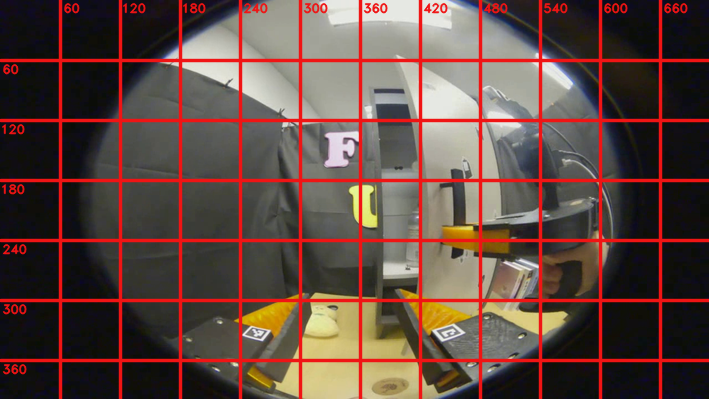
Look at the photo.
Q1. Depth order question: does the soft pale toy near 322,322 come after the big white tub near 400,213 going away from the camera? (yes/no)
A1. No.

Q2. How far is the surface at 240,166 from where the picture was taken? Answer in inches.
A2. About 34.7 inches.

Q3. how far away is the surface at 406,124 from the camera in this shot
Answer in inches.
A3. About 28.5 inches.

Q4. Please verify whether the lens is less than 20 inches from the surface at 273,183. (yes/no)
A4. No.

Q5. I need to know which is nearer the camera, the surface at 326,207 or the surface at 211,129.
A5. The surface at 211,129.

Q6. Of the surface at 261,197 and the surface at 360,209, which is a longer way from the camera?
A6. The surface at 360,209.

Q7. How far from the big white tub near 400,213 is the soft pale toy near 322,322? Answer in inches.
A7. About 24.7 inches.

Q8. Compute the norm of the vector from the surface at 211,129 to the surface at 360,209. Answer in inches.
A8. About 43.5 inches.

